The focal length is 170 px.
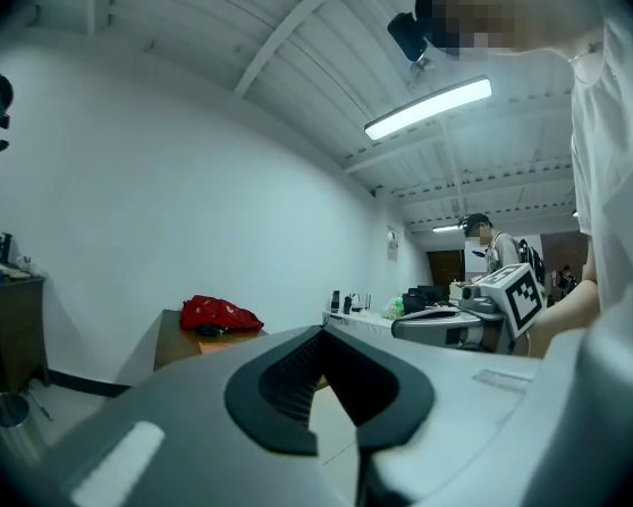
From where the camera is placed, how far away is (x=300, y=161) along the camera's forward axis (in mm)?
1704

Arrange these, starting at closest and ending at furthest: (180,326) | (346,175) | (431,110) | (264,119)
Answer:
1. (180,326)
2. (431,110)
3. (264,119)
4. (346,175)

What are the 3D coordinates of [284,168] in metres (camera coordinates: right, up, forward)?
(-0.320, 0.843, 1.564)

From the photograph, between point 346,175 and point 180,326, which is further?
point 346,175

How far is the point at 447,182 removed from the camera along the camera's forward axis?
2.274 metres

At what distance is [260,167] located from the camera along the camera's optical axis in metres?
1.389

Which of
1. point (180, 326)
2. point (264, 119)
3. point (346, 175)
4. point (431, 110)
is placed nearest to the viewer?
point (180, 326)

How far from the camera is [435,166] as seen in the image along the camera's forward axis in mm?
1998

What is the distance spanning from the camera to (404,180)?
249.2cm

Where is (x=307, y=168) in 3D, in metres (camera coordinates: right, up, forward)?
(-0.094, 0.953, 1.782)

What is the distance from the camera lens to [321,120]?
1600 mm

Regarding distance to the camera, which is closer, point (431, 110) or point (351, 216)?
point (431, 110)

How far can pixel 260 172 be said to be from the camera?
1393 mm

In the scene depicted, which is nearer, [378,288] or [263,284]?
[263,284]

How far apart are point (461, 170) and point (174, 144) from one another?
3.362 metres

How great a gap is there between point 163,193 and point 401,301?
2.201m

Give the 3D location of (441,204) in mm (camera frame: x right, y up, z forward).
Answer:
(2564, 973, 2969)

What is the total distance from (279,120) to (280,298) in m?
1.836

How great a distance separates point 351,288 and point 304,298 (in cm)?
79.1

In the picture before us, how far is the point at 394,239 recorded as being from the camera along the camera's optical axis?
2806 millimetres

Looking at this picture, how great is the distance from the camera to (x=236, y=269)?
125.7 cm

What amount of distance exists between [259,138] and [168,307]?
1.582 metres

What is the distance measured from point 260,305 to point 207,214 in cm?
83.8
